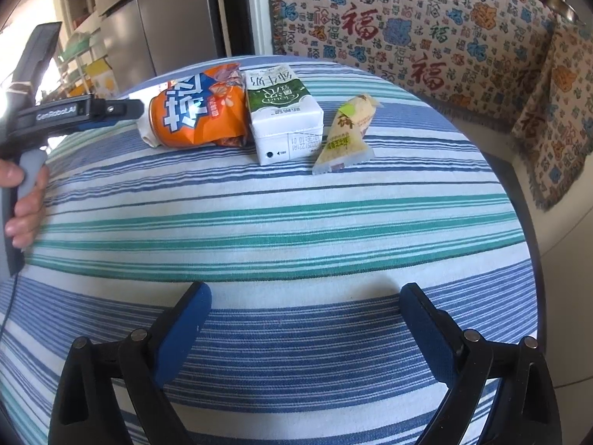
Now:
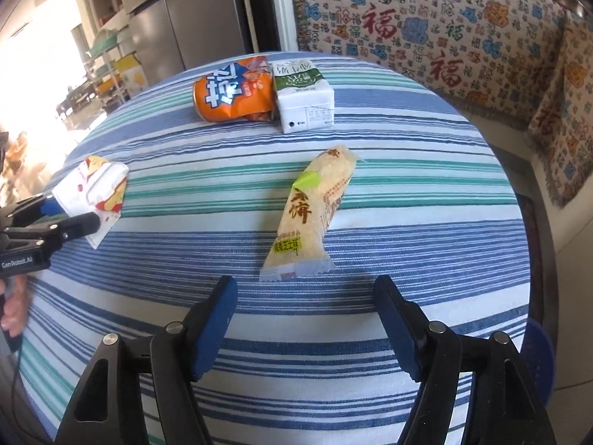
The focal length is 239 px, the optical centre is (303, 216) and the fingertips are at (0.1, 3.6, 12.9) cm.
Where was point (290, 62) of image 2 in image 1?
[266, 70]
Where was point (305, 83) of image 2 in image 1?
[285, 101]
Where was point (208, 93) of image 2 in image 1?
[167, 113]
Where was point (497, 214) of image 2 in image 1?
[509, 258]
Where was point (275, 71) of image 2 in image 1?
[248, 82]
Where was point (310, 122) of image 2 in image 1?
[292, 151]
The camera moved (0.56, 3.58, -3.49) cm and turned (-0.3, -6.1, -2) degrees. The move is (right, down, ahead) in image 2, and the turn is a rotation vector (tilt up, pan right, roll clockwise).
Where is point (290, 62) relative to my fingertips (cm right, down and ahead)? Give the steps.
Match in image 1: (266, 70)
Lens distortion: too large to triangulate
Depth ≈ 24.0 cm
Right of the camera ≈ -1.5 cm
Down from the camera ≈ -18.3 cm
From the fingertips = (right, down, depth) − fingertips = (-1.5, -18.3, 24.0) − (0.1, 3.6, 12.9) = (-1.6, -21.9, 11.1) cm
If I closed now, would that point be between the fingertips? no
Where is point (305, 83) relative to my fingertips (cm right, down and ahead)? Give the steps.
Match in image 1: (285, 101)
Lens distortion: too large to triangulate
Depth ≈ 18.9 cm
Right of the camera ≈ 0.2 cm
Down from the camera ≈ -11.8 cm
From the fingertips = (right, down, depth) − fingertips = (0.2, -11.8, 18.9) − (0.1, 3.6, 12.9) = (0.1, -15.4, 6.0) cm
If I closed now, would that point be between the fingertips? no
